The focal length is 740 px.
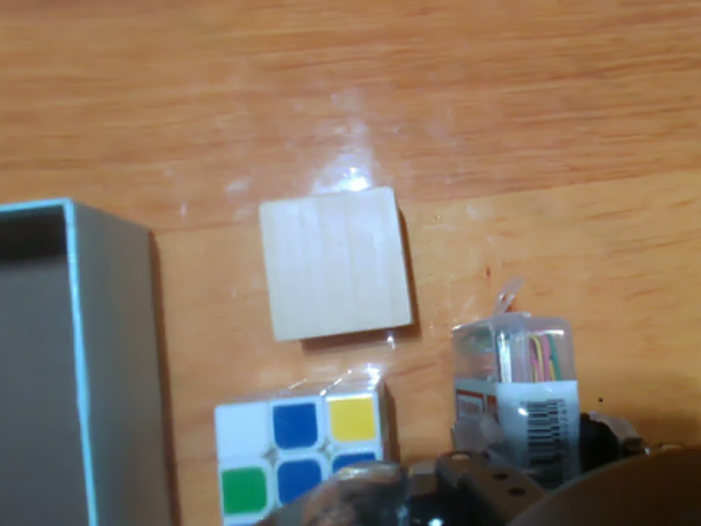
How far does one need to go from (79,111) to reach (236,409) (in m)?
0.153

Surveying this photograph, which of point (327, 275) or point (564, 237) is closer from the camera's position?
point (327, 275)

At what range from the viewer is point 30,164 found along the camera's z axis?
1.061ft

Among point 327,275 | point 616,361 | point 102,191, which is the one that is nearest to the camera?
point 327,275

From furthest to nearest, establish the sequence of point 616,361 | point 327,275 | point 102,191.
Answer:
point 102,191 > point 616,361 > point 327,275

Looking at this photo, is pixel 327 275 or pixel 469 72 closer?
pixel 327 275

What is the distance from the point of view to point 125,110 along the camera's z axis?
1.058 ft

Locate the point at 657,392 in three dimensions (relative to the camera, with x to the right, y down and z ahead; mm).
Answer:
(126, 53, 295)

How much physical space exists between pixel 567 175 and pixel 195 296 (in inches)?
6.45

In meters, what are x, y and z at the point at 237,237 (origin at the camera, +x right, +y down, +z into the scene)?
(-0.047, -0.011, 0.314)

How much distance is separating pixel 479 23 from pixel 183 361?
0.189m

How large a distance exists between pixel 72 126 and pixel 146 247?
65 millimetres

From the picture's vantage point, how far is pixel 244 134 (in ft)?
1.042

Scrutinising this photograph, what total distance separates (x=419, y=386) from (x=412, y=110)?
116mm

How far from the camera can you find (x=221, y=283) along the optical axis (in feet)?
1.027

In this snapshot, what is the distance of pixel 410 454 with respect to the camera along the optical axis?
0.301 metres

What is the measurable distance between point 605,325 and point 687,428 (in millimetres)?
53

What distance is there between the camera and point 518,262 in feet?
0.998

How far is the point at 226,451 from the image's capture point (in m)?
0.251

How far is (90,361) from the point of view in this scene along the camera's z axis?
9.52 inches

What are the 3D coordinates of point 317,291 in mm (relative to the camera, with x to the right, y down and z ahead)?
(-11, 10, 259)

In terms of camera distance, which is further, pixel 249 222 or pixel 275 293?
pixel 249 222

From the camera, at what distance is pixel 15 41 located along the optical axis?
0.328 metres
